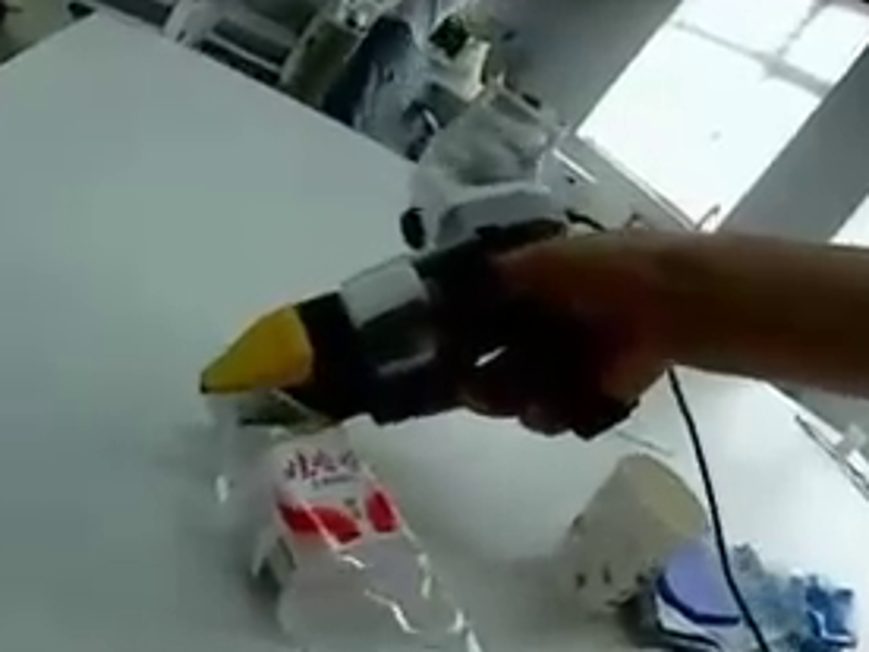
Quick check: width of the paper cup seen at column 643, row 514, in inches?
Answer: About 2.0 in
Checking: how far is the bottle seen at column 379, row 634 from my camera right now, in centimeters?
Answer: About 21.1 cm
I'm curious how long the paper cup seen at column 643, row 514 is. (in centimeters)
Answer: About 8.7 cm
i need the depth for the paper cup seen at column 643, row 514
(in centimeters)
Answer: About 33.5 cm
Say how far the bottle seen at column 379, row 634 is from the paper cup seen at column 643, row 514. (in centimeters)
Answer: About 16.9 cm
